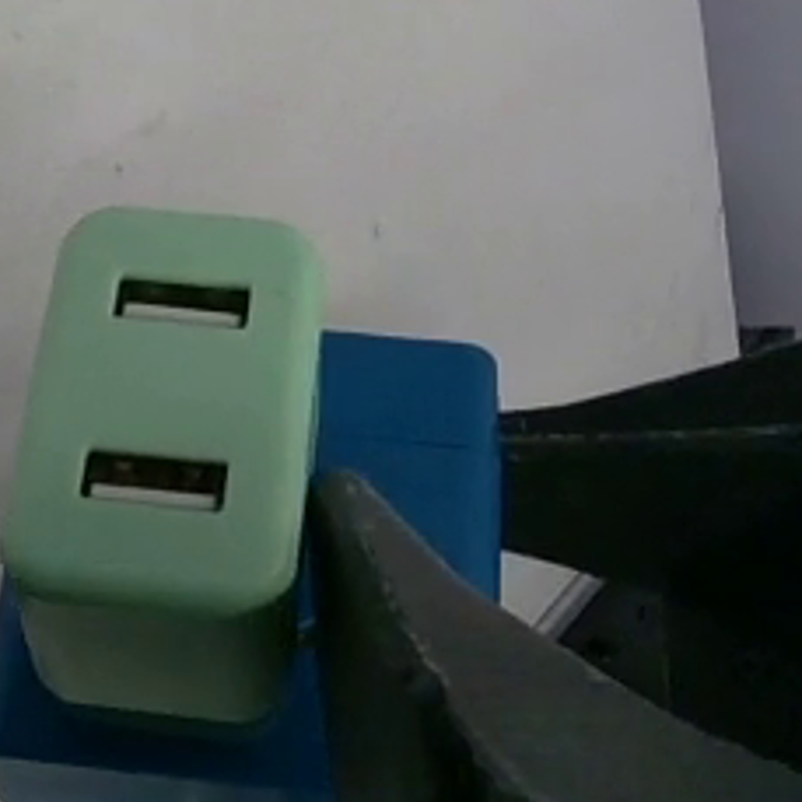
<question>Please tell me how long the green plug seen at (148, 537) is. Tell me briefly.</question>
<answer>I make the green plug seen at (148, 537) about 5.2 cm.</answer>
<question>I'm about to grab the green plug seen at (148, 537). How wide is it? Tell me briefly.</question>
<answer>2.6 cm, roughly.</answer>
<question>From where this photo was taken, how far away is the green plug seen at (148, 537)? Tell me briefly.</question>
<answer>Approximately 12.1 cm.</answer>
